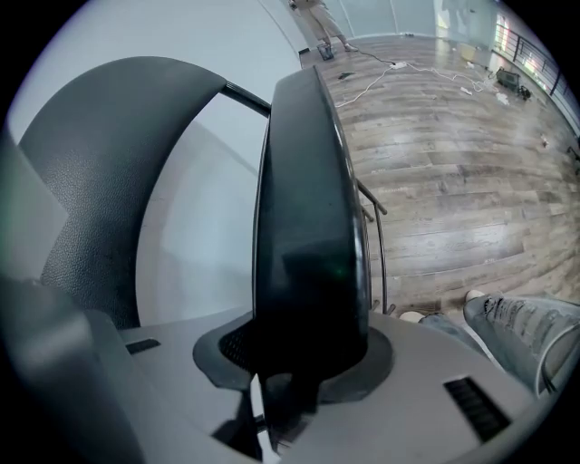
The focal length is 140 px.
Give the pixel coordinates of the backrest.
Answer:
(109, 172)

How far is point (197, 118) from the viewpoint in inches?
6.55

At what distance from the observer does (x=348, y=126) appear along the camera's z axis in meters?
0.799

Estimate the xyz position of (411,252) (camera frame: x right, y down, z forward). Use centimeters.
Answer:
(56.4, 9.7, 52.1)

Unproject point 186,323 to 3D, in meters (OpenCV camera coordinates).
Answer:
(-0.138, 0.119, 0.131)

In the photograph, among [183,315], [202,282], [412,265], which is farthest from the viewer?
[412,265]

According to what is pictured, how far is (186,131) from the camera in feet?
0.503

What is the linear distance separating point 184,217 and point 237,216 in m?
0.096

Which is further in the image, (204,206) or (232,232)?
(232,232)

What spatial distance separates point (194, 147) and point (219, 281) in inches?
8.47

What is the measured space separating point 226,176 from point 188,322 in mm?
237

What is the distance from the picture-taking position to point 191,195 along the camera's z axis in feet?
0.545

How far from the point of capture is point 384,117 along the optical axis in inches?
26.89

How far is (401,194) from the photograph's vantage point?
58.7cm

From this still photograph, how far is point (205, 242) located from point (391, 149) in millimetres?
1001

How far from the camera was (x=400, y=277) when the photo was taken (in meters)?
0.525

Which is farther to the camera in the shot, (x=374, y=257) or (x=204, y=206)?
(x=374, y=257)

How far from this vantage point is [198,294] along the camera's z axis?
0.512 feet
